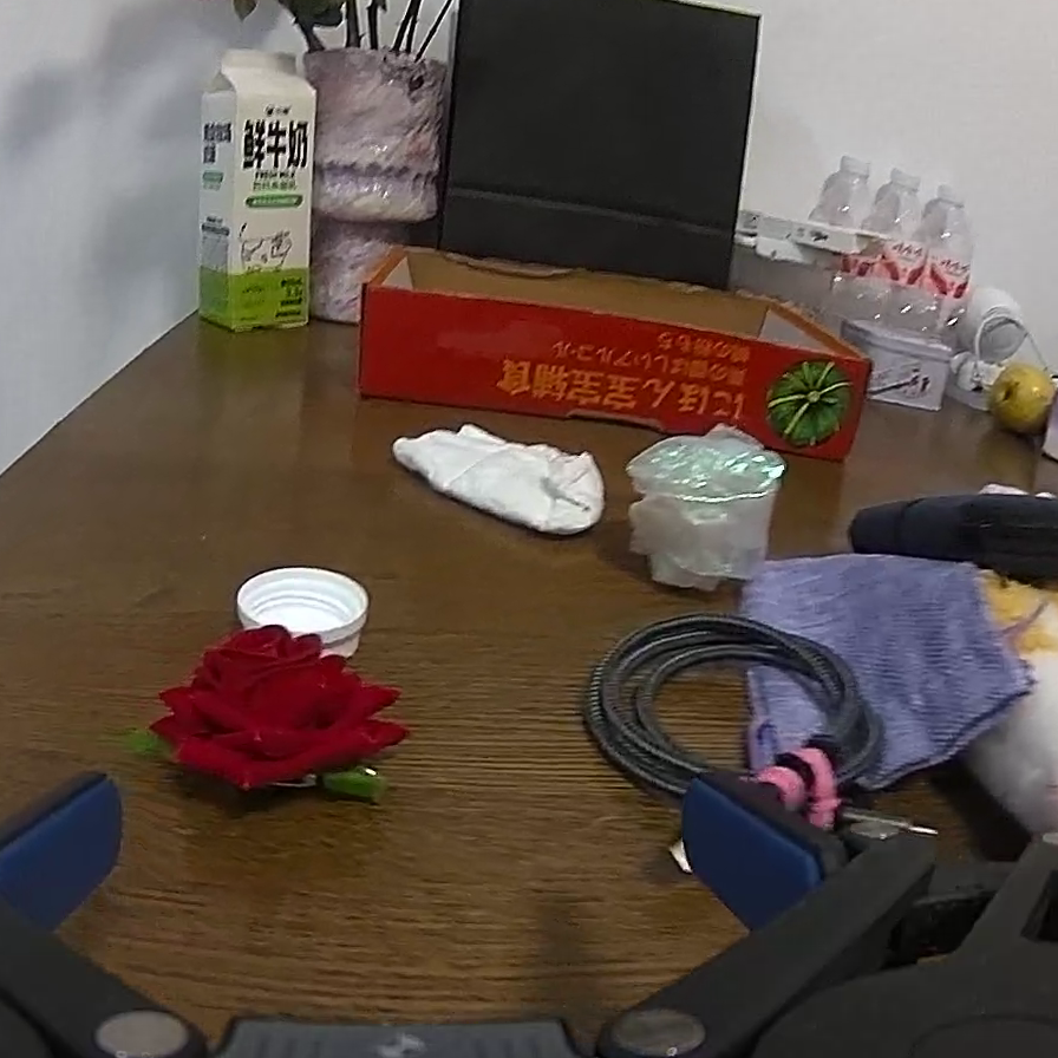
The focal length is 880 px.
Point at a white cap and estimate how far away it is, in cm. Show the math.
Pixel: (302, 601)
Endpoints: (242, 585), (366, 623)
Apparent size = √((366 − 242)² + (623 − 585)²) = 130 px
True size ≈ 4.3 cm
Depth = focal length × true size ÷ apparent size = 880 × 4.3 ÷ 130 = 29.1 cm
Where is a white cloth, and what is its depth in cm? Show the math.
Pixel: (502, 478)
Endpoints: (391, 451), (604, 502)
Apparent size = √((604 − 391)² + (502 − 451)²) = 219 px
True size ≈ 10.6 cm
Depth = focal length × true size ÷ apparent size = 880 × 10.6 ÷ 219 = 42.6 cm
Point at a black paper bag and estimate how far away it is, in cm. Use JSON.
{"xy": [594, 129], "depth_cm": 66.7}
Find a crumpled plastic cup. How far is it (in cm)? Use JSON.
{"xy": [701, 513], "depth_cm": 31.7}
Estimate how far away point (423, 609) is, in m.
0.315
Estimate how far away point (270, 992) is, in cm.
16.7
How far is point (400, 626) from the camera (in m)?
0.304
